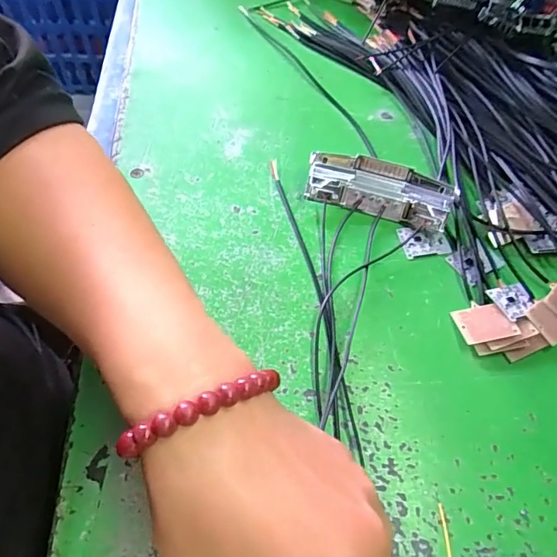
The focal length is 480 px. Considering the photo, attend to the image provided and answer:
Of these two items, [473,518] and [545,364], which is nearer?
[473,518]

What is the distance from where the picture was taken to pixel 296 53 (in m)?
0.43

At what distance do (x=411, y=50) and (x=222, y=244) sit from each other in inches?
9.94

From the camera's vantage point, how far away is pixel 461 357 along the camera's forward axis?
0.922 feet

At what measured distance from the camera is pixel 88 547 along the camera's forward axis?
0.720 ft

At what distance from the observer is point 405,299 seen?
30.0 centimetres

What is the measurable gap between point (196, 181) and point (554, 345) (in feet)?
0.84

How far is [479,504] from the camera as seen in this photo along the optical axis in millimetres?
239

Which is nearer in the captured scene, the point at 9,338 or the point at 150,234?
the point at 150,234

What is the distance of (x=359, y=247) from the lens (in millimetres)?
317

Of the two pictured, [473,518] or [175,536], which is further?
[473,518]

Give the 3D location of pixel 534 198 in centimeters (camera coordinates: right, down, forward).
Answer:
(18.4, -5.7, 34.3)

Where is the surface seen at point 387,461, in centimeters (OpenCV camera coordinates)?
(5.6, 9.5, 24.7)

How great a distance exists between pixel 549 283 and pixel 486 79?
192 mm

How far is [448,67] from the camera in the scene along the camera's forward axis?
1.335 ft

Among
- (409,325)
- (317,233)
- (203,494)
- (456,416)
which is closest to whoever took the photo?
(203,494)

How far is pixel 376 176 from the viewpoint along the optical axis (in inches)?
13.15

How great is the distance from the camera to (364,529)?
16.3 centimetres

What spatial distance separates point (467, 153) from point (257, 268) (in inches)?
7.16

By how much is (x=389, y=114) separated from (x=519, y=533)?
301mm

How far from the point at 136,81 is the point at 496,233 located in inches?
12.10

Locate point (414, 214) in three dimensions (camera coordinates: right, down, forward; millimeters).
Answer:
(92, -43, 323)

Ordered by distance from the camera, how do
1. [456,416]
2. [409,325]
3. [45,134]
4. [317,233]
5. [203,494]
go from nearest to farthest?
[203,494] < [45,134] < [456,416] < [409,325] < [317,233]
